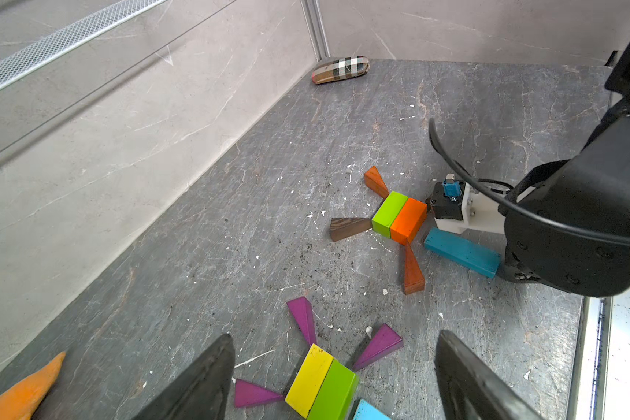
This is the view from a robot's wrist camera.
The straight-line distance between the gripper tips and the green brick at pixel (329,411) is 0.21 meters.
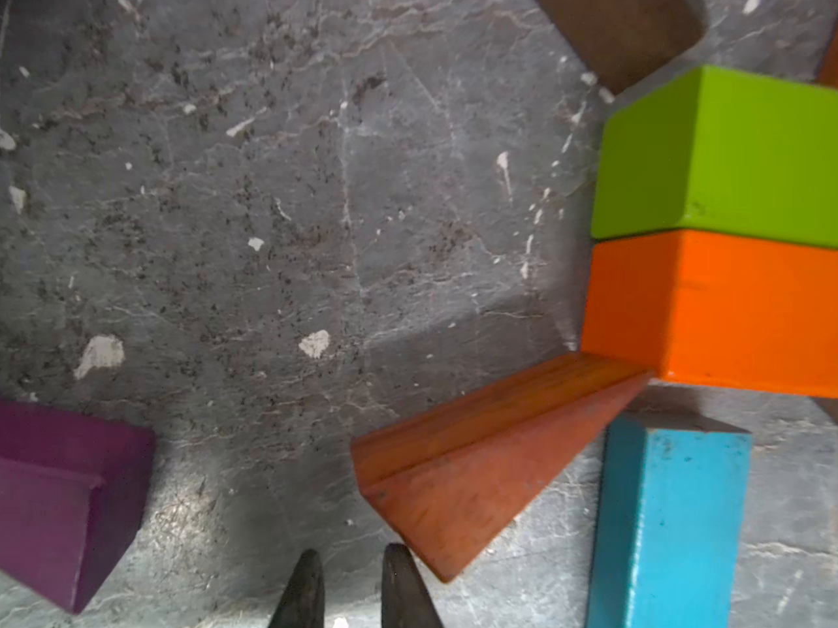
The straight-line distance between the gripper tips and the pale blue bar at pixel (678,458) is 0.08 meters.
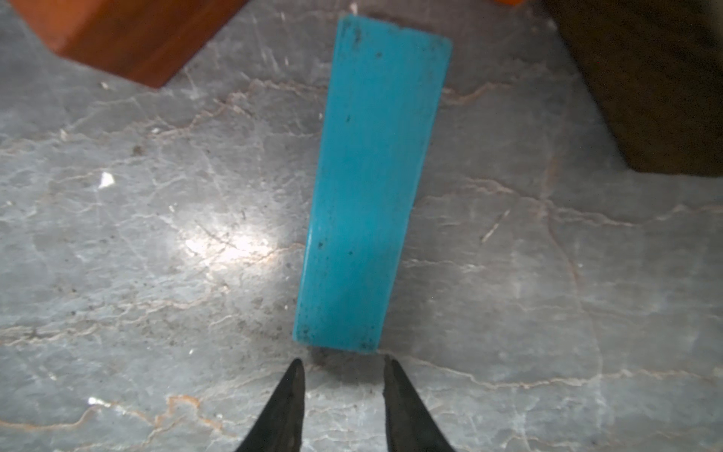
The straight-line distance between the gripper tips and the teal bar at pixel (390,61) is 0.10 meters.
